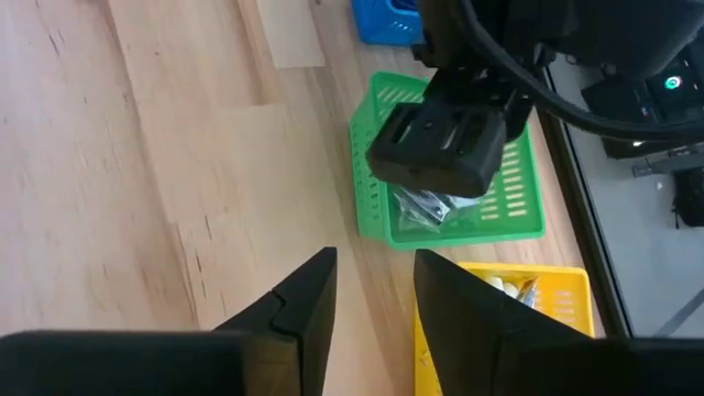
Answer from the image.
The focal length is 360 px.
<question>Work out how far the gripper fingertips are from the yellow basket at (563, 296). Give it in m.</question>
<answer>0.268 m</answer>
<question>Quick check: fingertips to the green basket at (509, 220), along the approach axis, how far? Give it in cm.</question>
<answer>17.6 cm</answer>
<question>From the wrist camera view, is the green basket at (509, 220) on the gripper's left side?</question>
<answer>nope</answer>
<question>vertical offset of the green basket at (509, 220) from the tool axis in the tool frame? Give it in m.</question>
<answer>down: 0.065 m</answer>
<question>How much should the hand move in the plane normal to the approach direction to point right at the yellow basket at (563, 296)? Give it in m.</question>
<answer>right: 0.173 m / down: 0.128 m</answer>
